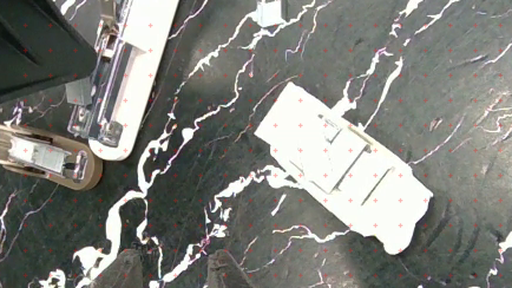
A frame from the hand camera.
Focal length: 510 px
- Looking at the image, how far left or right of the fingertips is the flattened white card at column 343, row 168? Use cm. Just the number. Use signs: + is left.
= -7
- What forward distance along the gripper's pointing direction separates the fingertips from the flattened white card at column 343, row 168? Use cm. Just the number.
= 6
